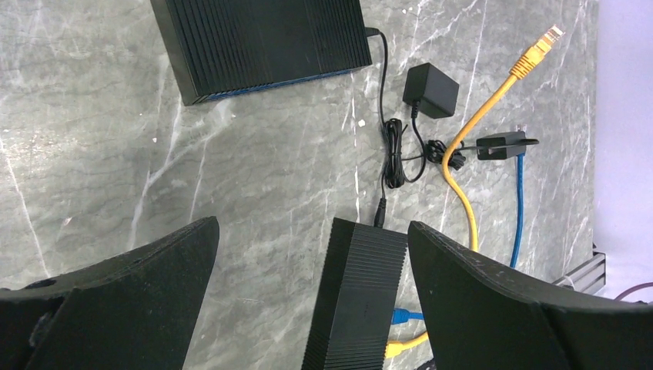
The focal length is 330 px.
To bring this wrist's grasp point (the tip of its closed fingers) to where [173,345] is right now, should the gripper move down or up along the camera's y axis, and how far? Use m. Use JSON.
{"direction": "down", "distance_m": 0.034}

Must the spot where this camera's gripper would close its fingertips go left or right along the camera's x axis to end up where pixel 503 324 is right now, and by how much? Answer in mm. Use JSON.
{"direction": "right", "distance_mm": 44}

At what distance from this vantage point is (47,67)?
0.551ft

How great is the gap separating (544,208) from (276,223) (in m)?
0.462

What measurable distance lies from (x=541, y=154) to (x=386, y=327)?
0.387 m

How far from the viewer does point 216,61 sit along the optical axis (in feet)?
0.624

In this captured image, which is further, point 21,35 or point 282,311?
point 282,311

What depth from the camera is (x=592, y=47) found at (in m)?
0.599

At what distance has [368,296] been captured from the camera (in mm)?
268

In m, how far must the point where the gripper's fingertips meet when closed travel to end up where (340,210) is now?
0.133

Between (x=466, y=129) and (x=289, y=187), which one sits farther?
(x=466, y=129)

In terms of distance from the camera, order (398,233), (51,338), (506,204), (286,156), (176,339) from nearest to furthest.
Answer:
(51,338)
(176,339)
(286,156)
(398,233)
(506,204)

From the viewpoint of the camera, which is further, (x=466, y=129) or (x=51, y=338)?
(x=466, y=129)

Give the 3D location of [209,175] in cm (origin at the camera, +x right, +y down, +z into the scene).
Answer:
(-7.6, -0.8, 21.8)

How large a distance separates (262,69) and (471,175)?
0.287 m

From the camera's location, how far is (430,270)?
0.388ft

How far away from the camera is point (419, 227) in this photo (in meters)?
0.133

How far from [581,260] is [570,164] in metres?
0.193

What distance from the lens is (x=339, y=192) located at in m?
0.280

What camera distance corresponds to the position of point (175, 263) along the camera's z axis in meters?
0.107

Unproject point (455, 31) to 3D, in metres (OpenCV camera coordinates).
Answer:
(0.142, -0.170, 0.361)

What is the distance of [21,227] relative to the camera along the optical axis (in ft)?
0.542

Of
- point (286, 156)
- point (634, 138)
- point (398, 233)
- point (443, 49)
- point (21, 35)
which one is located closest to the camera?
point (21, 35)

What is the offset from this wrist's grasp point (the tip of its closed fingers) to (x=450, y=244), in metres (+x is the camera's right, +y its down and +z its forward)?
(0.047, 0.002, -0.040)

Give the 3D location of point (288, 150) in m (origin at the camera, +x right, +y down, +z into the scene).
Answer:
(-0.028, -0.027, 0.250)

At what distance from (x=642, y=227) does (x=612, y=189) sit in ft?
0.278

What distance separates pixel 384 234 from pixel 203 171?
0.487ft
